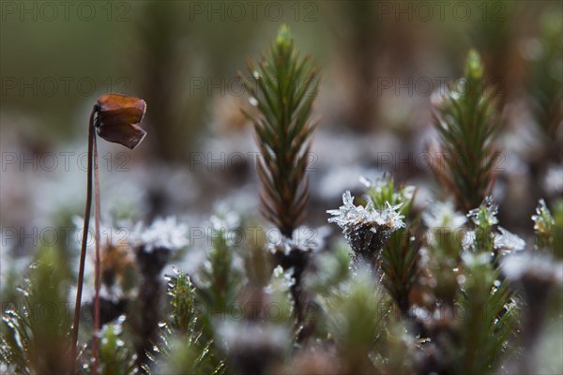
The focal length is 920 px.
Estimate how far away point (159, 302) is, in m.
0.13
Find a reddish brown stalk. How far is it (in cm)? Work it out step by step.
Position in the image: (98, 262)
Endpoints: (94, 137), (96, 373)
Size in pixels = sqrt((96 - 94)^2 + (373 - 137)^2) = 236 px
Actual size: about 3.0 cm
Distance = focal length * actual size / size in pixels = 920 * 3.0 / 236 = 11.7 cm
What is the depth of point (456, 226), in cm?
12.5
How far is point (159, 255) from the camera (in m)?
0.13
